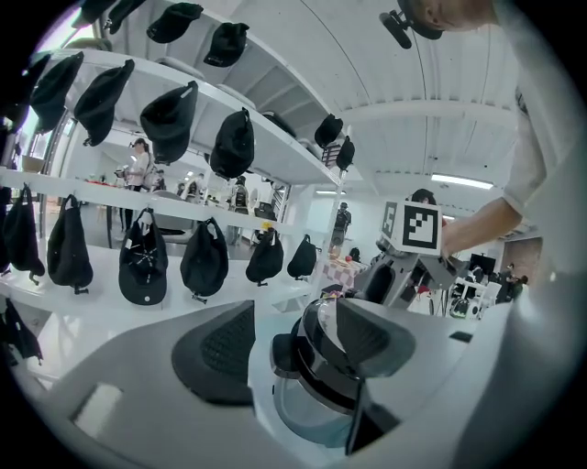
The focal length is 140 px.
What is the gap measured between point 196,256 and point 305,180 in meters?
0.987

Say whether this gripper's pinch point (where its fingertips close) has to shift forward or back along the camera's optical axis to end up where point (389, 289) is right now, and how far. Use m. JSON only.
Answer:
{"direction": "forward", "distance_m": 0.061}

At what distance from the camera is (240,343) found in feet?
0.222

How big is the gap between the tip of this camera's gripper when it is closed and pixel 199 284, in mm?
408

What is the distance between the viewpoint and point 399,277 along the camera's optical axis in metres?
0.162

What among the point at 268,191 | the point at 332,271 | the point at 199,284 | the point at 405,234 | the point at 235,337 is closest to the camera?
the point at 235,337

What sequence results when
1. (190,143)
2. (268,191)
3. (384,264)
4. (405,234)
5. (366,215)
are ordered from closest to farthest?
(405,234) → (384,264) → (190,143) → (268,191) → (366,215)

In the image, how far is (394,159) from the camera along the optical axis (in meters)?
2.353

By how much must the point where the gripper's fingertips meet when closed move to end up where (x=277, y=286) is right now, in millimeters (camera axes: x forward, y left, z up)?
(768, 127, -300)

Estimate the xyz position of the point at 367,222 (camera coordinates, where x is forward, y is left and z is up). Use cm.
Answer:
(405.9, -225.2, 34.2)

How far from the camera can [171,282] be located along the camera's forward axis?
0.511 metres

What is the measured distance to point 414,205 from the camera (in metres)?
0.143

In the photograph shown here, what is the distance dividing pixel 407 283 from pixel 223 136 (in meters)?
0.556

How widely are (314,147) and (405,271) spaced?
1.086m

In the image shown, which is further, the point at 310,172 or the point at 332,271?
the point at 332,271

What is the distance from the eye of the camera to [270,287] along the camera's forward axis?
0.834 metres

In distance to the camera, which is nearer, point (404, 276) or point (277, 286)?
point (404, 276)

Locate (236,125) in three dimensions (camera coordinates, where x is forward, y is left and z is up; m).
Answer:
(0.366, 0.193, 0.351)

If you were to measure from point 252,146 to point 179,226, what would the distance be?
39.84 inches

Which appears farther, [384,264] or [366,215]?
[366,215]

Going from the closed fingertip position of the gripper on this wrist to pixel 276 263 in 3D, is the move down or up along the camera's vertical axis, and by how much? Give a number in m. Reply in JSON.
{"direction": "down", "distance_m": 0.083}

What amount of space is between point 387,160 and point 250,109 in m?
3.202

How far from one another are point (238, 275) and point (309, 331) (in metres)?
0.801

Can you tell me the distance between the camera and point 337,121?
0.727m

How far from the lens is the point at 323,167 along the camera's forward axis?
821mm

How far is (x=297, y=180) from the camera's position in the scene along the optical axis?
1.206m

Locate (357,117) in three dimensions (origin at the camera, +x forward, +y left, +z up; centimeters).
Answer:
(151.4, -86.4, 162.1)
